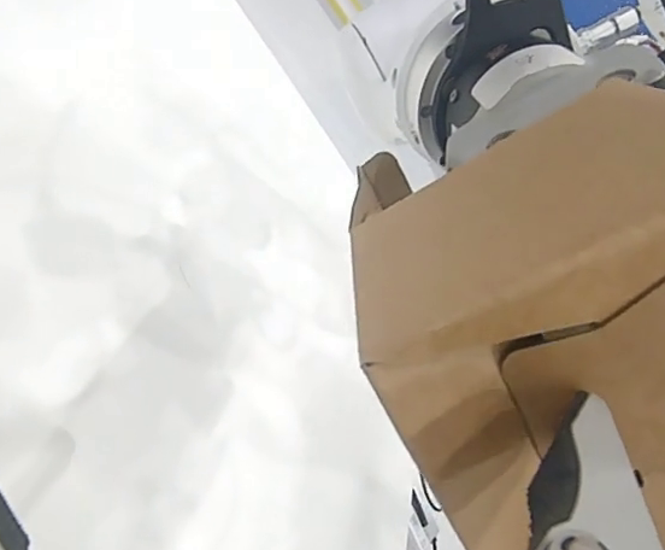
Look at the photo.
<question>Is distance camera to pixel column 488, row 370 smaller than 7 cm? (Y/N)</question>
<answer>N</answer>
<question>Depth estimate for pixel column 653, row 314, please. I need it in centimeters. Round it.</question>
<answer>About 10 cm</answer>
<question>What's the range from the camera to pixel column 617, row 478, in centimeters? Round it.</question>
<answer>About 10 cm</answer>
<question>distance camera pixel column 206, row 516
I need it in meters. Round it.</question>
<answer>About 0.31 m</answer>
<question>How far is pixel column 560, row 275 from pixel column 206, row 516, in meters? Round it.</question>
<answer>About 0.28 m</answer>
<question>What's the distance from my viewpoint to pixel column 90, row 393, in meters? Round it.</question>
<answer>About 0.28 m</answer>
